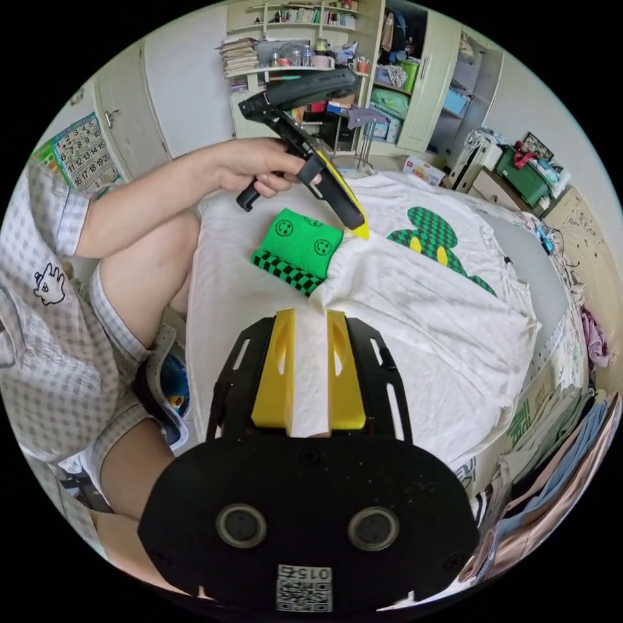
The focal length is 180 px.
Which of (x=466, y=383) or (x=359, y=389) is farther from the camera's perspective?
(x=466, y=383)

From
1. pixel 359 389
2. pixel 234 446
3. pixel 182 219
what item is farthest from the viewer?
pixel 182 219

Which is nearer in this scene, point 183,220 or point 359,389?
point 359,389

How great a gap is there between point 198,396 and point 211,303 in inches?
5.30

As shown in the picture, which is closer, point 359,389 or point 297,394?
point 359,389

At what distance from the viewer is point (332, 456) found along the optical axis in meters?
0.044

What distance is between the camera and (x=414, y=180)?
18.13 inches

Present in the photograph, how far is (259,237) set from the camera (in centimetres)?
28.8

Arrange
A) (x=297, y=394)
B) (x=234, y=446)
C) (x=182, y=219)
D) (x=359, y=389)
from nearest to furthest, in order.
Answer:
(x=234, y=446), (x=359, y=389), (x=297, y=394), (x=182, y=219)

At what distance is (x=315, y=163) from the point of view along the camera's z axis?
0.161 meters

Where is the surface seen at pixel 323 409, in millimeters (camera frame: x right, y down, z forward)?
(17, 111, 197)

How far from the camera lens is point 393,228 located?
1.035 ft

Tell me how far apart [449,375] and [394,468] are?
25.2cm

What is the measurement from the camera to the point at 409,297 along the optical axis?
248 millimetres

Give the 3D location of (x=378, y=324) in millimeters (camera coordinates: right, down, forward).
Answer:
(91, 14, 230)

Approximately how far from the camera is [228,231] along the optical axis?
29.9cm

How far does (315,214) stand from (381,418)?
341mm

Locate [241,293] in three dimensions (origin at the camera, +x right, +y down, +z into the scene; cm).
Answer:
(-9.8, -3.0, 25.2)

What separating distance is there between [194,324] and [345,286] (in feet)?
0.759

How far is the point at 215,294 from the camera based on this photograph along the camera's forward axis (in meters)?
0.255

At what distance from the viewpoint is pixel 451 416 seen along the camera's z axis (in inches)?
7.51

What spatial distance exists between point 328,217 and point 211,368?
315 millimetres

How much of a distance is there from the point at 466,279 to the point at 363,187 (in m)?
0.311
